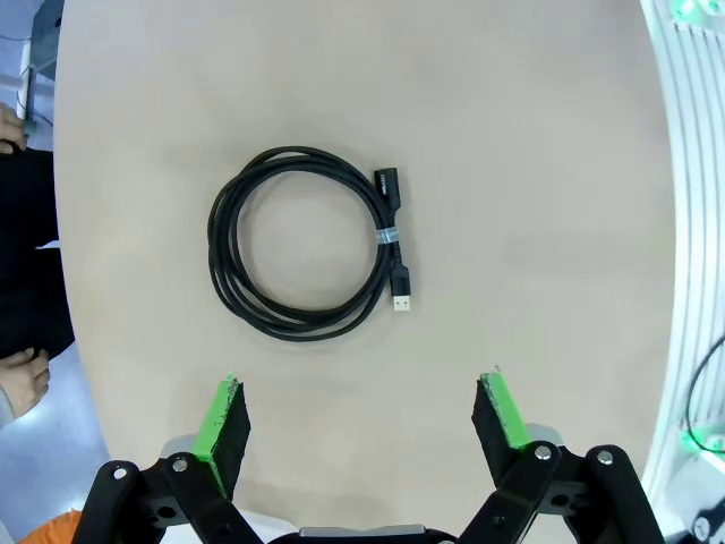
Seen from the camera, of the point at (687, 98) and the point at (624, 179) the further one is the point at (687, 98).
Measured point to point, the point at (156, 320) and the point at (94, 326) are 9 centimetres apart.
Along the camera's viewing axis, the point at (94, 326) is 36 centimetres out.
From the point at (624, 179) to the point at (687, 98) it is 29 centimetres.
The distance separating the point at (532, 25) and the point at (552, 393) is roughly 31 centimetres.
In the depth comparison of the point at (532, 25) and the point at (676, 105), the closer one is the point at (532, 25).
The z-distance from the camera to the point at (156, 320) is 35 centimetres.
